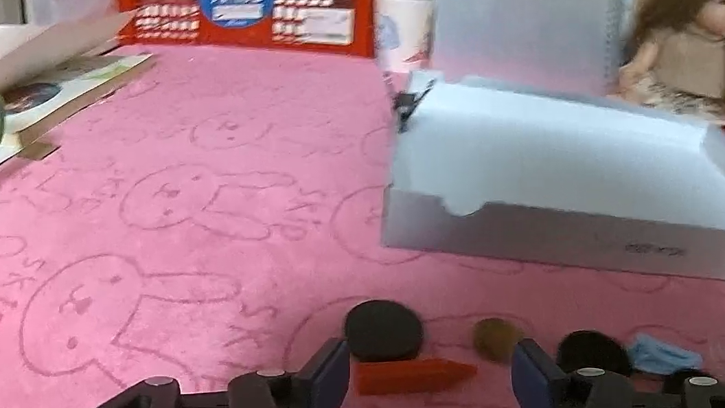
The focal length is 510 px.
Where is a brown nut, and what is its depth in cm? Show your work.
Pixel: (496, 339)
Edge pixels: (489, 361), (503, 319)
Apparent span = √((503 − 489)² + (361 − 319)²) = 44 px
Actual span ≈ 1.8 cm
Distance from the camera = focal length × actual span / apparent span = 510 × 1.8 / 44 = 20.9 cm
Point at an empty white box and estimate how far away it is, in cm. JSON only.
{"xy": [574, 157], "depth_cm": 39.4}
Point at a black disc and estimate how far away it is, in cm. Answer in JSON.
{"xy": [384, 330], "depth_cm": 20.5}
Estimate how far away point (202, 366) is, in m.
0.184
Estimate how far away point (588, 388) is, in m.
0.094
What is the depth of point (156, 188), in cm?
28.7
